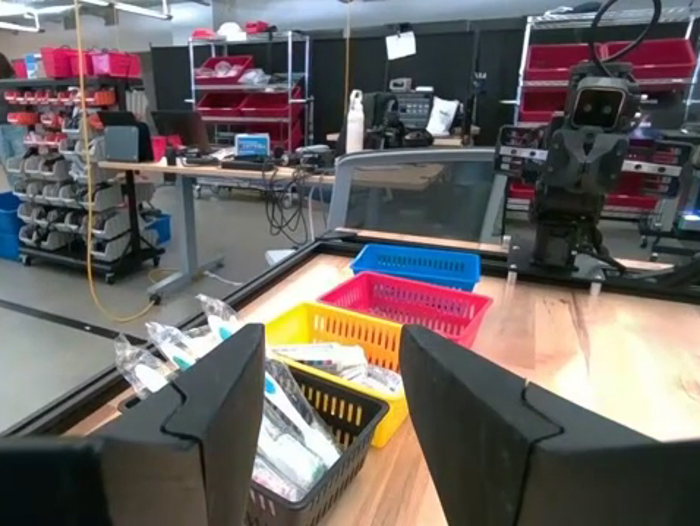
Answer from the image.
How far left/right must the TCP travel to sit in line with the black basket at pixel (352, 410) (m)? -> Probably 0.032 m to the right.
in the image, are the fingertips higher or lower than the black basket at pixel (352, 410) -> In the image, the fingertips appear higher than the black basket at pixel (352, 410).
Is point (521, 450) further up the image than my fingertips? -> No.
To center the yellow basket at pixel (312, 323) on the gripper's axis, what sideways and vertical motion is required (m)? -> It's 0.009 m to the right and 0.164 m down.
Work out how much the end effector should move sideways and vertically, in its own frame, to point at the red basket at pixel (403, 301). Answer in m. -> To center the red basket at pixel (403, 301) on the tool axis, the gripper moves 0.115 m to the right and 0.167 m down.
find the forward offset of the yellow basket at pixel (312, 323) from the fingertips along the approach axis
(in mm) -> That'd be 338 mm.
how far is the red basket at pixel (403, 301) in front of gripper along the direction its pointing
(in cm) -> 40.1 cm.
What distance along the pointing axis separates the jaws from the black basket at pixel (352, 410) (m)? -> 0.185 m forward.
